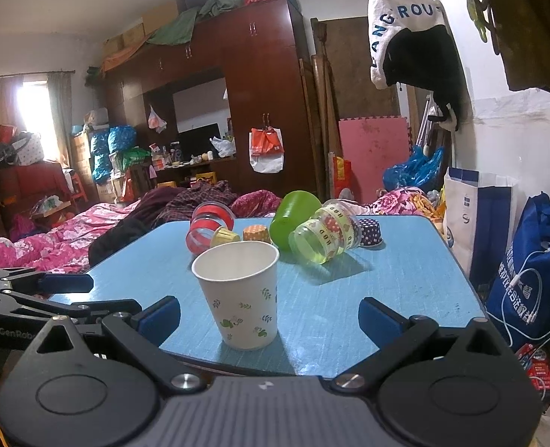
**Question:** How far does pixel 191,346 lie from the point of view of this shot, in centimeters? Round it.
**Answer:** Somewhere near 24 cm.

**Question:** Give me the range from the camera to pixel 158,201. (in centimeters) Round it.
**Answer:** Roughly 144 cm.

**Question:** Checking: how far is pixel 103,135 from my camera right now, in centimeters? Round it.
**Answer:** 300 cm or so.

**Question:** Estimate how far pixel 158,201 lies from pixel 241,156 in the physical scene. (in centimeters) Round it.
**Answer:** My estimate is 146 cm.

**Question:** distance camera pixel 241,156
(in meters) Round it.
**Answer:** Maybe 2.76 m.

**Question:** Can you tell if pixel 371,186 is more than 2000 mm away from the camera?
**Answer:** yep

